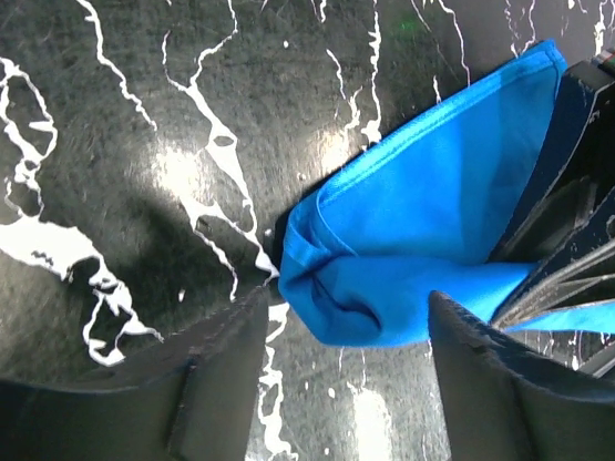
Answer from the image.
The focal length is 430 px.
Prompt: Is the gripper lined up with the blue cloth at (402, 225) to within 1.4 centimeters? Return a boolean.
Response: False

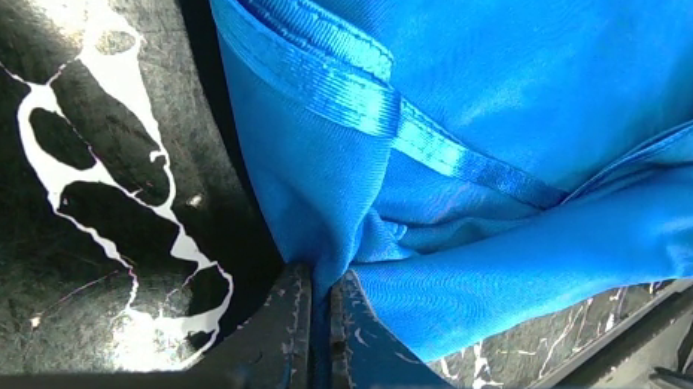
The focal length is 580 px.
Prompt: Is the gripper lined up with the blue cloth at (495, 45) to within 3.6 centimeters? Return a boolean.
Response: False

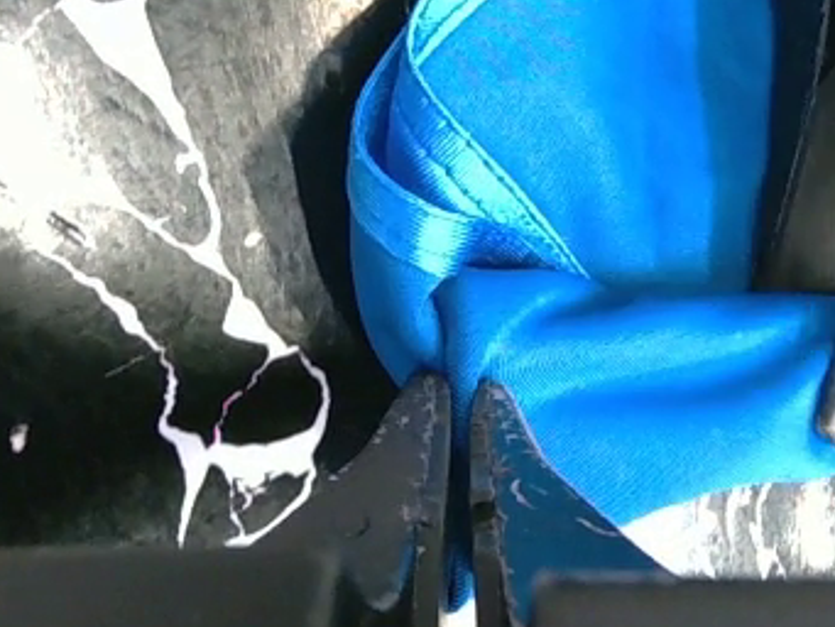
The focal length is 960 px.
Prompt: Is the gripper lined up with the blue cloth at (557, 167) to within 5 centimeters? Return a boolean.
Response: True

